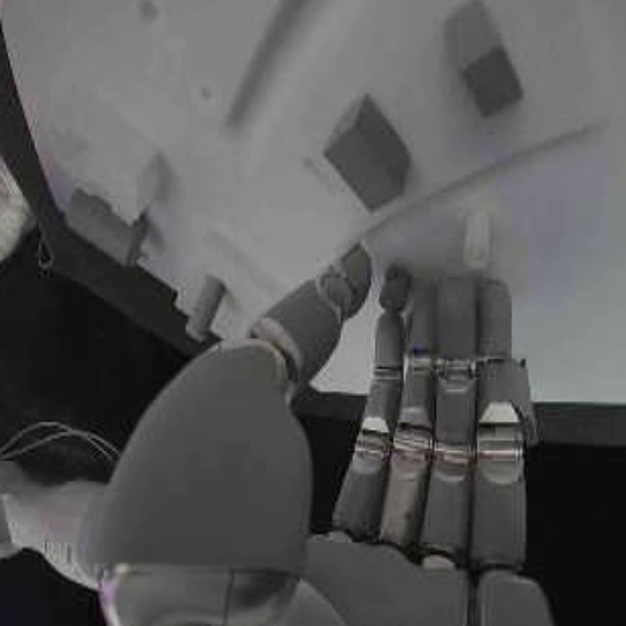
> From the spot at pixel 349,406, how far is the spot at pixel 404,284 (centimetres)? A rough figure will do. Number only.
27
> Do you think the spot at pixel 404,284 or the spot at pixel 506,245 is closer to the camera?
spot at pixel 506,245
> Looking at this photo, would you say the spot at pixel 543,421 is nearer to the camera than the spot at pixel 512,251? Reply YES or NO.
NO.
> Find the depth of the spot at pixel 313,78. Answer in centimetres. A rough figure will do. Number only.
8
